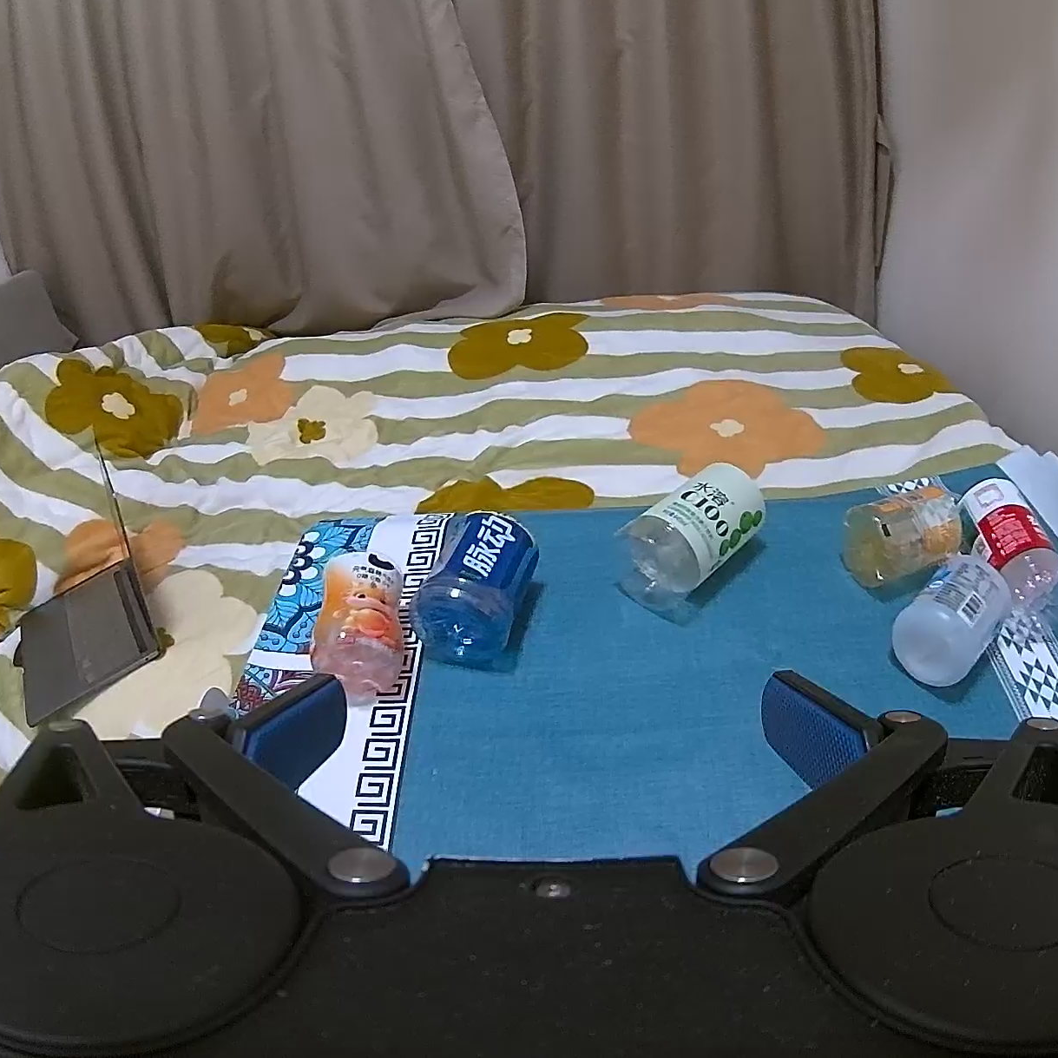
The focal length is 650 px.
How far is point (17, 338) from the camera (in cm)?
110.2
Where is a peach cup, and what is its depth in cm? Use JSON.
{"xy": [359, 616], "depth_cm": 38.0}
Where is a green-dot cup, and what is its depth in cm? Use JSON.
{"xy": [693, 534], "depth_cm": 41.7}
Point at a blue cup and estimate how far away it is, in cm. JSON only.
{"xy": [476, 586], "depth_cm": 39.3}
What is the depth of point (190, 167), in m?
1.177
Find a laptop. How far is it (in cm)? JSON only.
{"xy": [90, 634], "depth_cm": 70.6}
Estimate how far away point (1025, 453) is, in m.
0.522
